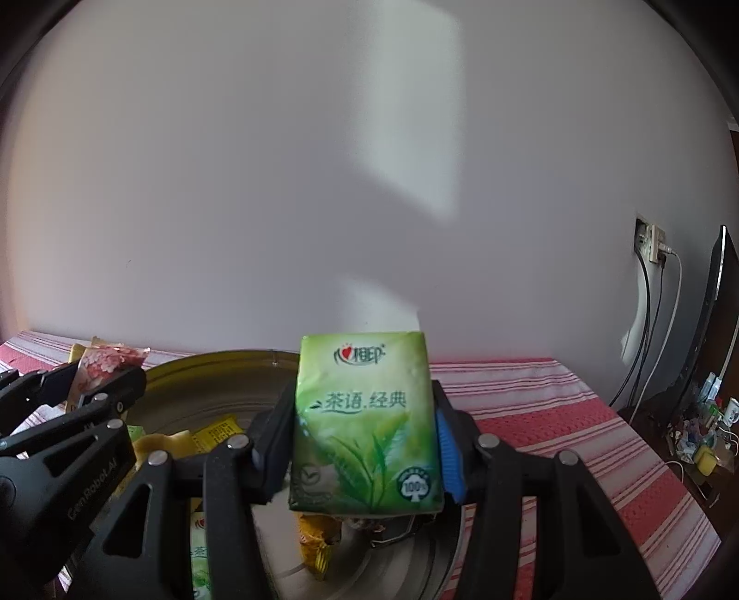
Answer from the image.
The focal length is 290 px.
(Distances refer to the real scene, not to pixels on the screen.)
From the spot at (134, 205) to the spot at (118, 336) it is 211 millimeters.
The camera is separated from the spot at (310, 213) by 301 millimeters.
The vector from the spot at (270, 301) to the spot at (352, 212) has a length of 144 millimeters.
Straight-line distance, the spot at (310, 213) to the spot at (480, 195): 207 millimeters.
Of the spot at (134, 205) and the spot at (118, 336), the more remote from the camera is the spot at (118, 336).
